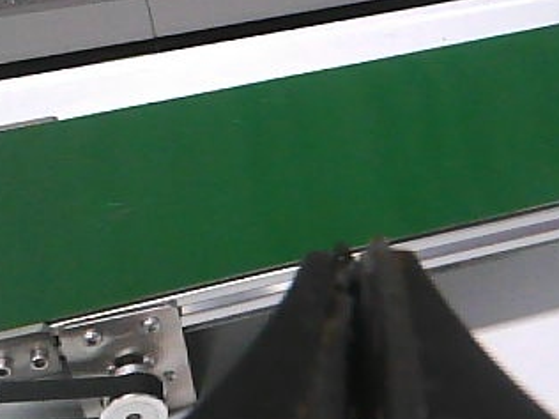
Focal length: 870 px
What's the distance from my viewpoint to point (482, 352), in cm?

8.9cm

Camera distance of point (455, 165), in cm?

42.3cm

Looking at this photo, what's the depth of point (57, 365), in cm?

38.8cm

Has point (64, 170) got more than 30cm of space between it and the camera? Write 1 for yes and 0 for no.

1

